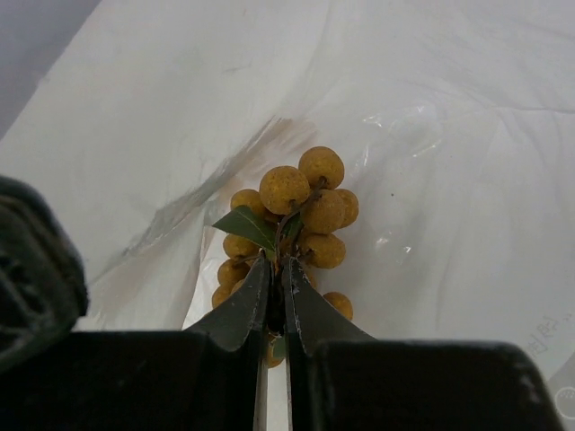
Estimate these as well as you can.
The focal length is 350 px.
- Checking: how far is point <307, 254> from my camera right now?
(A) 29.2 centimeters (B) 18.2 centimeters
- (B)
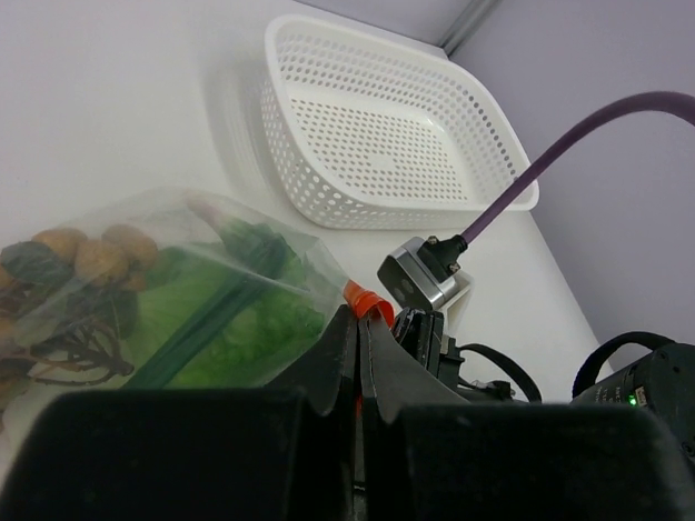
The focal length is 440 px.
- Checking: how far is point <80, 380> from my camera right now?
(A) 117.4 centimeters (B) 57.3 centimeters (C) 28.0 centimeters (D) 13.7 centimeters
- (C)
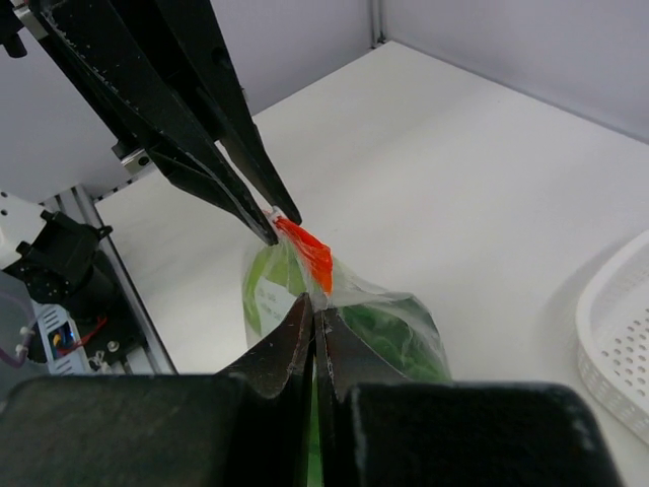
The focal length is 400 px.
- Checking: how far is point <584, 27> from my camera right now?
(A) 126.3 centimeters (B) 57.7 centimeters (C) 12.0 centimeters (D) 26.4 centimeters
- (B)
